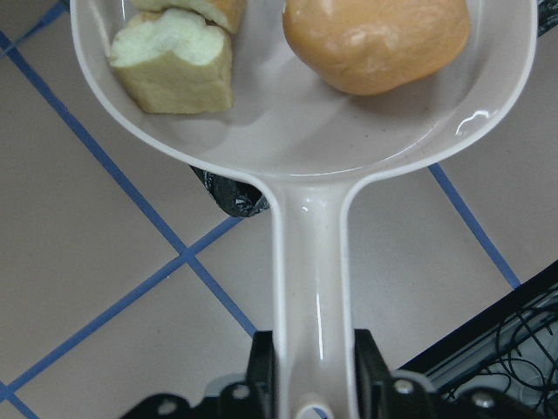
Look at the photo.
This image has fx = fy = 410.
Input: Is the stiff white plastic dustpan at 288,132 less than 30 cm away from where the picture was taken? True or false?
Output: true
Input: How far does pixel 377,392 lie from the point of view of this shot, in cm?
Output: 11.2 cm
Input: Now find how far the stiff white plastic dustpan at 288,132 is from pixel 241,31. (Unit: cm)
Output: 6.0 cm
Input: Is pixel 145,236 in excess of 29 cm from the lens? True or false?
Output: true
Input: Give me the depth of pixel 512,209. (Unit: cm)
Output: 41.2 cm
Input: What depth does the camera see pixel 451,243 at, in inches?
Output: 16.6 in
